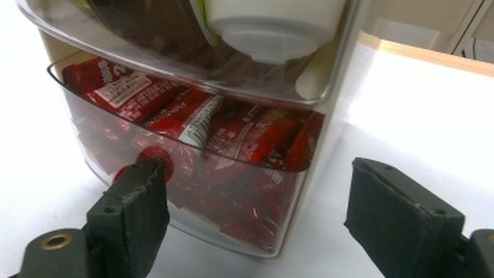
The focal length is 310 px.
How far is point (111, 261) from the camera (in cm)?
6.8
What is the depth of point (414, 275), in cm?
6.9
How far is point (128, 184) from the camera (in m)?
0.08
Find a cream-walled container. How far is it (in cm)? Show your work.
Pixel: (277, 23)
Opposite edges: (209, 25), (337, 25)
Apparent span = 337 - 209 = 128 px
Actual span ≈ 3.2 cm
Depth = focal length · actual span / apparent span = 310 · 3.2 / 128 = 7.8 cm
